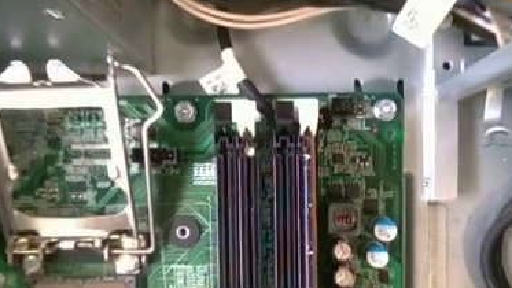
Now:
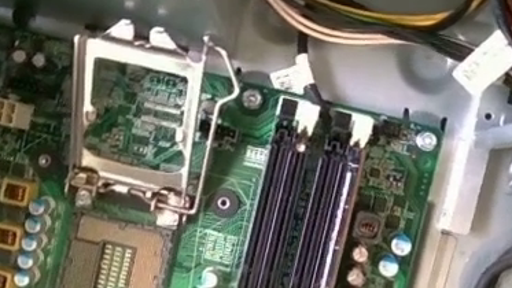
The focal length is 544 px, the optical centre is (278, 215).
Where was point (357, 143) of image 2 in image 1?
[307, 131]
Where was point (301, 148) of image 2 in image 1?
[250, 152]
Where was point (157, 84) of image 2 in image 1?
[79, 122]
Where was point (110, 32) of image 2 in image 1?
[3, 79]
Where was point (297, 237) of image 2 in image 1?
[271, 249]
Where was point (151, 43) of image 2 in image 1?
[51, 79]
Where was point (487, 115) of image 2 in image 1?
[446, 65]
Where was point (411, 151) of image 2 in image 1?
[371, 125]
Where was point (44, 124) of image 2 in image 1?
out of view
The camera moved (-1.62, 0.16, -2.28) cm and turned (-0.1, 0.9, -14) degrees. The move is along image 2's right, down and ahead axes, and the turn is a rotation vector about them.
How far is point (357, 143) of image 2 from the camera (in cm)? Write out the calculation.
Match in image 1: (307, 131)
Lens distortion: small
Without the rotation = (307, 131) rotated by (0.1, -0.9, 14) degrees = (318, 139)
Parallax in x = 318 - 357 = -39 px
Pixels from centre = 318 - 278 = 40 px
Depth = (focal length × move right - pixels from centre × move ahead) / parallax = (544 × (-1.62) - 40 × (-2.28)) / (-39) = (-881.28 - (-91.2)) / (-39) = -790.08 / (-39) = 20.3 cm
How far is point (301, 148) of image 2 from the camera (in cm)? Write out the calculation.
Match in image 1: (250, 152)
Lens distortion: small
Without the rotation = (250, 152) rotated by (0.1, -0.9, 14) degrees = (258, 145)
Parallax in x = 258 - 301 = -43 px
Pixels from centre = 258 - 278 = -20 px
Depth = (focal length × move right - pixels from centre × move ahead) / parallax = (544 × (-1.62) - (-20) × (-2.28)) / (-43) = (-881.28 - 45.6) / (-43) = -926.88 / (-43) = 21.6 cm
